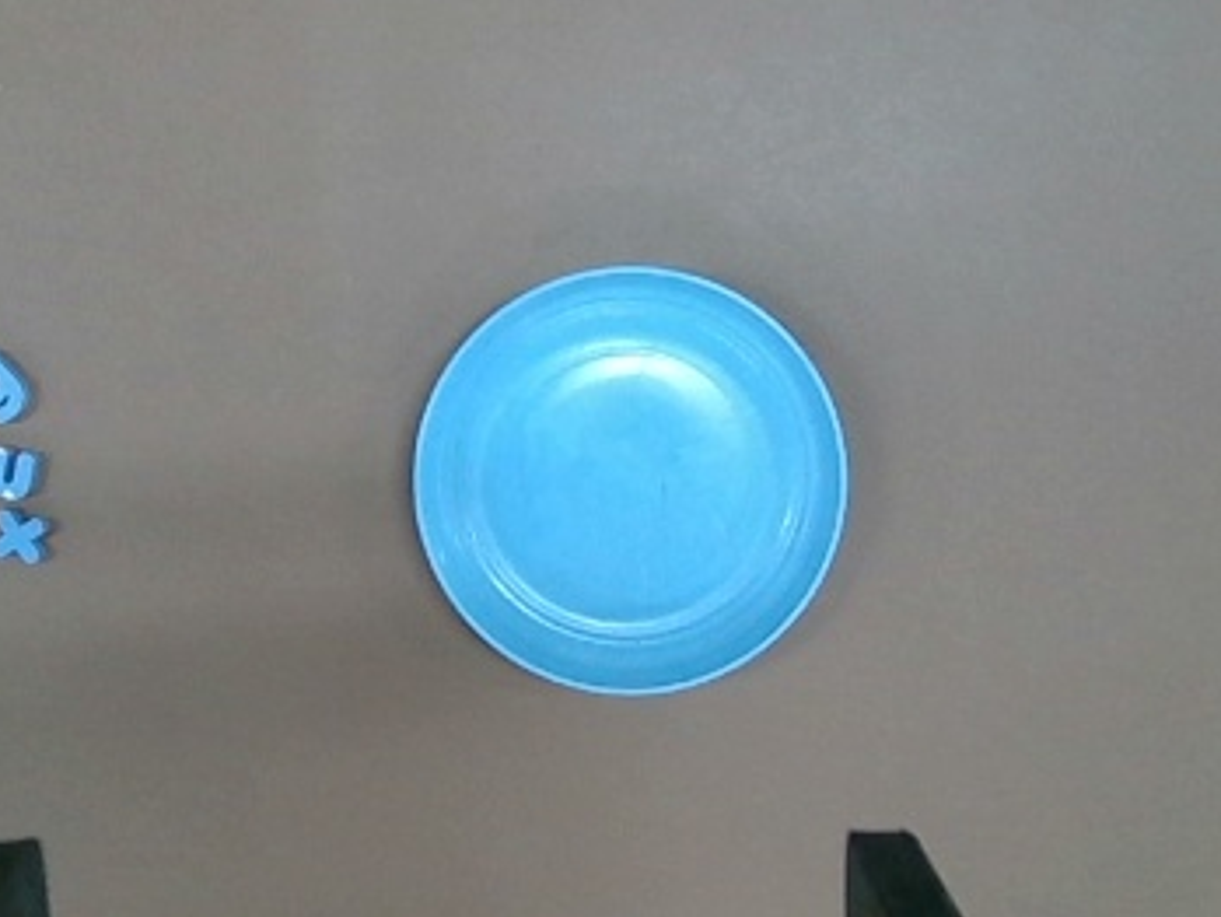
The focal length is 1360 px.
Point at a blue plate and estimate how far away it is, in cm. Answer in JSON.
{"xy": [627, 477], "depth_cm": 64.0}
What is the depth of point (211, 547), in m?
0.653
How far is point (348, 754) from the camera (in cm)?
65.6
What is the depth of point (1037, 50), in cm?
62.3
